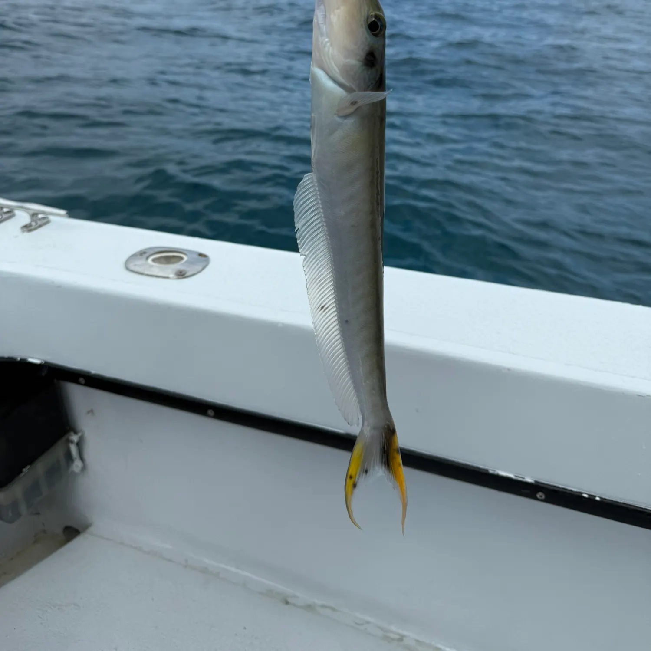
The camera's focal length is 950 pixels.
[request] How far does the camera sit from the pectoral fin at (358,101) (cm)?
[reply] 58.6 centimeters
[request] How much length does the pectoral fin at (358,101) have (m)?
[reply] 0.035 meters
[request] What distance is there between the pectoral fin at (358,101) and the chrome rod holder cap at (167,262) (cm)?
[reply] 61.6 centimeters
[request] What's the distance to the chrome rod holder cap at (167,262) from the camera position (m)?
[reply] 1.161 meters
